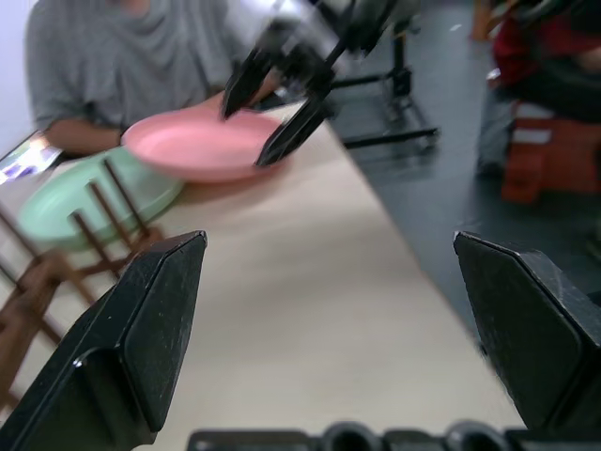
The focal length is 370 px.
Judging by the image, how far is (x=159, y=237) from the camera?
1.144 ft

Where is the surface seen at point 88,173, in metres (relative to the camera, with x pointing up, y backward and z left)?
(0.078, -0.518, 0.298)

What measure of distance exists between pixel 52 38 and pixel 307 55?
2.746ft

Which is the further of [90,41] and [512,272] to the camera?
[90,41]

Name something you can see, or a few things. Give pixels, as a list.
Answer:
- pink plate (202,146)

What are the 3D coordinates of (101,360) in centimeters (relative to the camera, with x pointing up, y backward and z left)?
(-2.2, -6.0, 3.2)

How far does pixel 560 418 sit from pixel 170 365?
0.07 meters

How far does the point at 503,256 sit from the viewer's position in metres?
0.08

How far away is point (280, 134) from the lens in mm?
336

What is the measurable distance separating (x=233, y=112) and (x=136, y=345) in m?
0.33

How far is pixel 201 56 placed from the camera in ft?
2.81

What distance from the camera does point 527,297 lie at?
0.241ft

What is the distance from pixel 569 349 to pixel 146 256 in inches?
3.24

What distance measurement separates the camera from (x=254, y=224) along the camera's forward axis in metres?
0.36

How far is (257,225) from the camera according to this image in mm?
362

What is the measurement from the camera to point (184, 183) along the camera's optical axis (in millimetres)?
443

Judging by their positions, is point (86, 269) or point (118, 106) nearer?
point (86, 269)

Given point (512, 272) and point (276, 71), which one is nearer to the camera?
point (512, 272)
